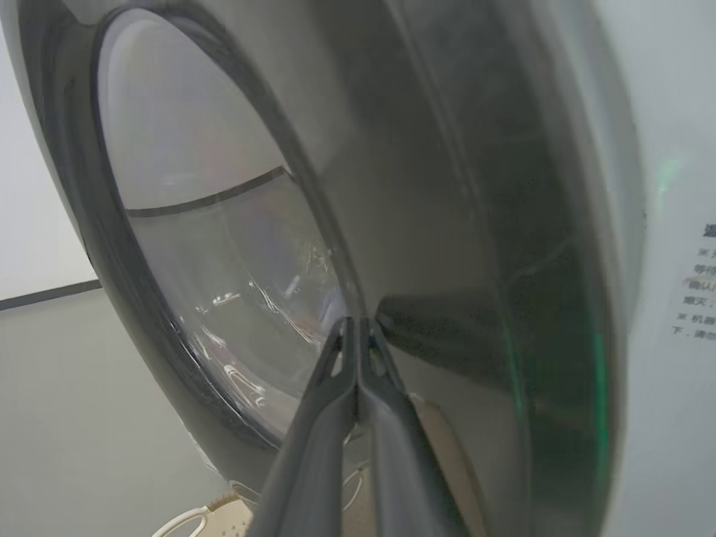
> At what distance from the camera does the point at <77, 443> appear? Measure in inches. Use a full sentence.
The distance from the camera to the point at <77, 443> is 27 in.
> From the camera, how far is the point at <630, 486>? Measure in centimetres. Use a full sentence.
In camera coordinates, the point at <630, 486> has a depth of 16 cm.
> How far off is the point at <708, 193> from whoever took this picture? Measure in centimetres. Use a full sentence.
The point at <708, 193> is at a depth of 11 cm.
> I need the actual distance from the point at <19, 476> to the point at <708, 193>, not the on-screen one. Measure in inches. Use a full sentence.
Measured point to point, the point at <19, 476> and the point at <708, 193> are 38 in apart.
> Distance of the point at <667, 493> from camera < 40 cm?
yes
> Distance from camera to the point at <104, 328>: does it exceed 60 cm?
yes
